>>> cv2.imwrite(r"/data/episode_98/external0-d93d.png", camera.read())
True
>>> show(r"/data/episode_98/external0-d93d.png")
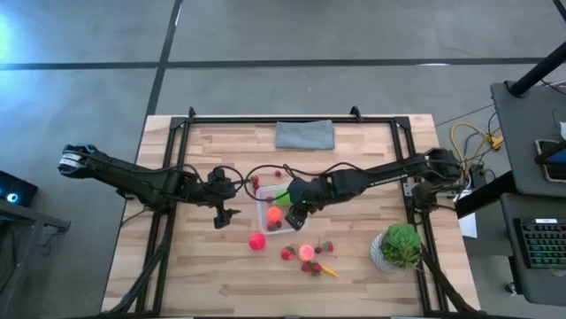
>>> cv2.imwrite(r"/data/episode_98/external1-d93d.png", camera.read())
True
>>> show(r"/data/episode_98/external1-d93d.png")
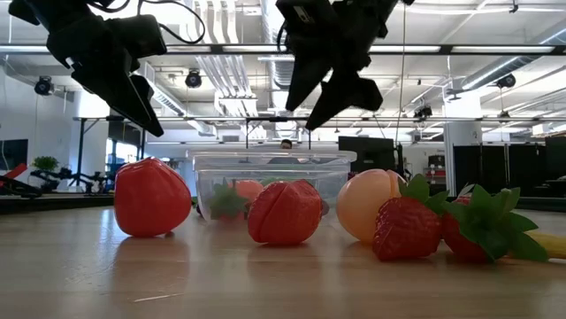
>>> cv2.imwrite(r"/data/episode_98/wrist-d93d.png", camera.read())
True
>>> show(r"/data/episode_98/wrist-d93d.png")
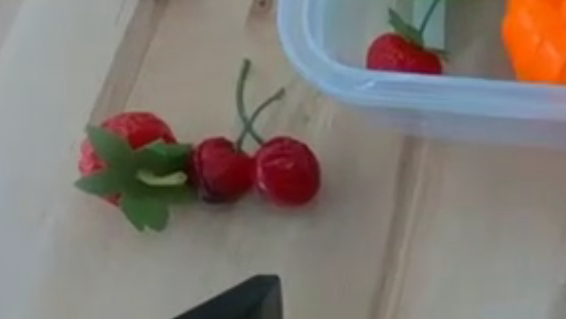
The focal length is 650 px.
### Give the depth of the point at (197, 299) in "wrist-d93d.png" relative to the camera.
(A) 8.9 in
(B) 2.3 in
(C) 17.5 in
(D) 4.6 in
A

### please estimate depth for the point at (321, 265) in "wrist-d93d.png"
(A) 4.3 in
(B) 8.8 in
B

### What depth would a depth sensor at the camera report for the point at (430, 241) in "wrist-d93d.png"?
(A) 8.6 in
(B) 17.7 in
A

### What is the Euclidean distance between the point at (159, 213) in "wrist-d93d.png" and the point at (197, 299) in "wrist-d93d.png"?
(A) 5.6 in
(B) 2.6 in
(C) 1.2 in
C

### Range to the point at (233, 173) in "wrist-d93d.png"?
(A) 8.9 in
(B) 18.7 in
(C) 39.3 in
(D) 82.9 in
A

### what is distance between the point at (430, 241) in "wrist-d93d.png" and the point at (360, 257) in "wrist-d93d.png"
1.0 in.

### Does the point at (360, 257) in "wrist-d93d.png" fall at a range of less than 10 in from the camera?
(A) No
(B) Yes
B

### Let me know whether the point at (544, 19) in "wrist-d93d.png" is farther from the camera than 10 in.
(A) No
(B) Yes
A

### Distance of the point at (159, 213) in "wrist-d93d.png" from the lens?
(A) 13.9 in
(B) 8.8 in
B

